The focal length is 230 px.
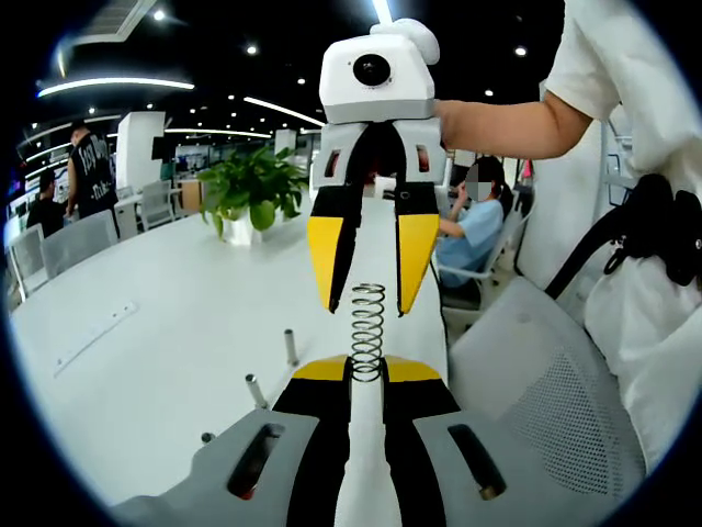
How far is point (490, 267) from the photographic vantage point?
105.1cm

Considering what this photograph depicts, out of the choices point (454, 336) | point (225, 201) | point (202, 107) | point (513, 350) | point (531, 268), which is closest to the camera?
point (513, 350)

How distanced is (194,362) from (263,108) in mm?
6119

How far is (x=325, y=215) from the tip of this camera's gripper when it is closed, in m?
0.09

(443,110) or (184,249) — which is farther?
(184,249)

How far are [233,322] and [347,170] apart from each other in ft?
1.11

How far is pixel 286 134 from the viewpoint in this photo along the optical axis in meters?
5.41

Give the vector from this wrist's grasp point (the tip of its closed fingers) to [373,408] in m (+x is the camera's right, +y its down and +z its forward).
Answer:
(0.012, 0.119, 0.118)

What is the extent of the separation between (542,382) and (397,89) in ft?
0.95

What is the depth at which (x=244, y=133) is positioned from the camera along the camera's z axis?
519.5cm

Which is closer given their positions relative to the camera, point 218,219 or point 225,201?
point 225,201

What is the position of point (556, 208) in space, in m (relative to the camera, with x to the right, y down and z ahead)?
(2.306, -0.594, 1.964)

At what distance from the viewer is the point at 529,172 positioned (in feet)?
6.88

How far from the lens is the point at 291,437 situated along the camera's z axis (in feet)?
0.16

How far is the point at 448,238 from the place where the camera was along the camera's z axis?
3.788 feet

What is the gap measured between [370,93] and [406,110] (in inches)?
1.05

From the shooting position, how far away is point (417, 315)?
1.382 ft

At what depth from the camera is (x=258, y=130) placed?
5329 millimetres

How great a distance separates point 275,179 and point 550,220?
2973 mm

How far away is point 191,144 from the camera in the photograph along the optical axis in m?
4.32

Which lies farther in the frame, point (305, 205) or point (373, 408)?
point (305, 205)

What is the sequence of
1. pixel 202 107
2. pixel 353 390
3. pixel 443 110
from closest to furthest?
pixel 443 110 < pixel 353 390 < pixel 202 107

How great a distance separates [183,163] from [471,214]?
634.0cm

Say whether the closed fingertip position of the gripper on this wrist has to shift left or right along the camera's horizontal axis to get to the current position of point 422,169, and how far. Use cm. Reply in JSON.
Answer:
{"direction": "right", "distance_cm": 3.3}

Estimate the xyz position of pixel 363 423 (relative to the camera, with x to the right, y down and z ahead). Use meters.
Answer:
(0.003, 0.185, 0.214)

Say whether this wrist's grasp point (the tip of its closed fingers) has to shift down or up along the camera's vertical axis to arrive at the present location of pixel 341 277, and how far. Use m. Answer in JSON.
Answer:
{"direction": "up", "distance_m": 0.049}

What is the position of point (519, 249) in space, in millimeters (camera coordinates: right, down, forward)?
(2346, -130, 2862)
